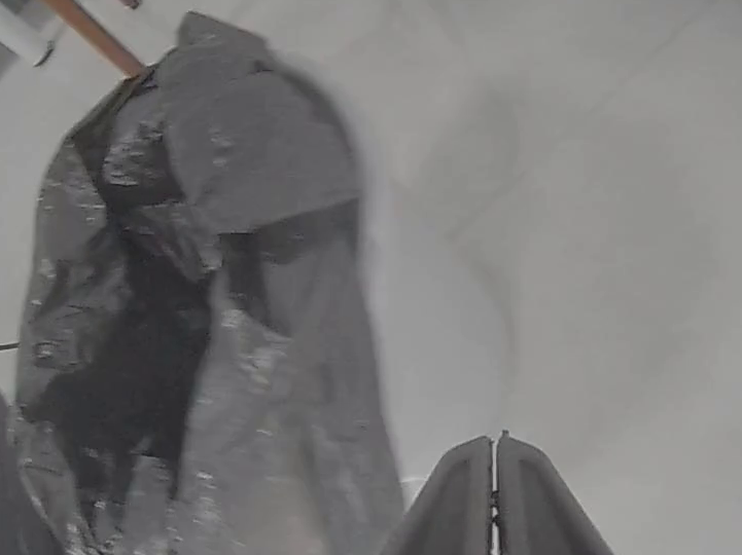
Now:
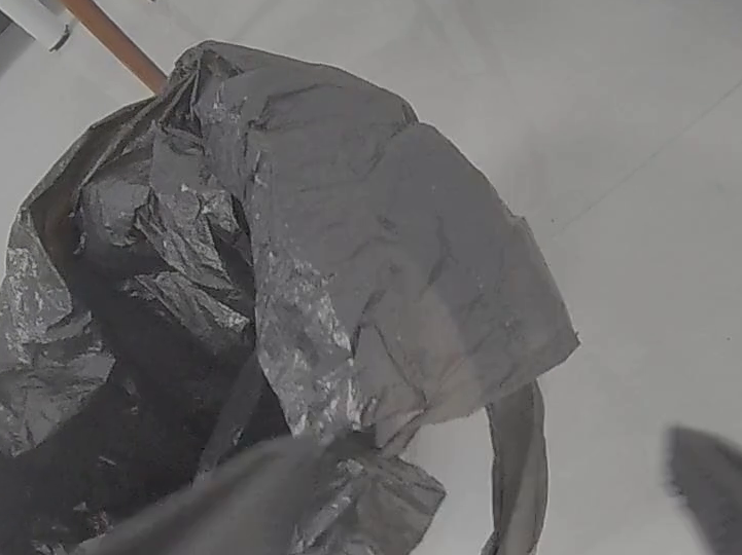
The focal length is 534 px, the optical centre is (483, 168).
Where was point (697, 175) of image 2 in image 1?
[643, 121]
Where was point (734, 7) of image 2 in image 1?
out of view
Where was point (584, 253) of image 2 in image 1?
[546, 196]
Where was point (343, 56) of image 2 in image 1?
[319, 44]
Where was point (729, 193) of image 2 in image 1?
[672, 134]
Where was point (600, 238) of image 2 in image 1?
[560, 183]
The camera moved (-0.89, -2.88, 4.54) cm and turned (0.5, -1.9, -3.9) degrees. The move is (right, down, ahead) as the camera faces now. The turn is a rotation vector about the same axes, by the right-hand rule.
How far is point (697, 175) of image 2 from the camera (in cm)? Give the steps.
Match in image 1: (643, 121)
Lens distortion: too large to triangulate
Depth by eye ~ 36.1 cm
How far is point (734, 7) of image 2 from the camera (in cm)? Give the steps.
Match in image 1: out of view, so can't triangulate
Depth by eye ~ 41.9 cm
